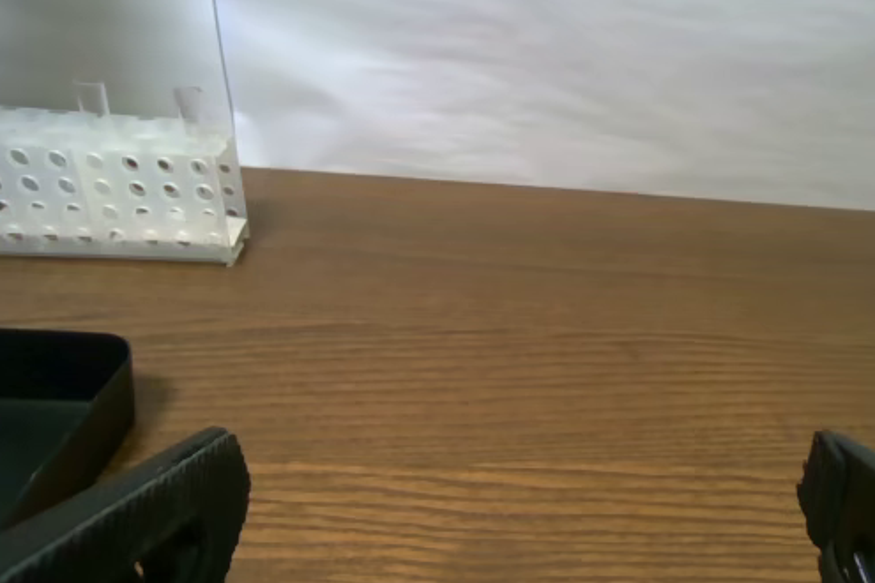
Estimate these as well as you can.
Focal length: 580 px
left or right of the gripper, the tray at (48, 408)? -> left
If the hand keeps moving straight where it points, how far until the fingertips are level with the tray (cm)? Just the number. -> 16.1
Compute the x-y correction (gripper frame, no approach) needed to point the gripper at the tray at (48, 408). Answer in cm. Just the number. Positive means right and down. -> -25.6, 12.8
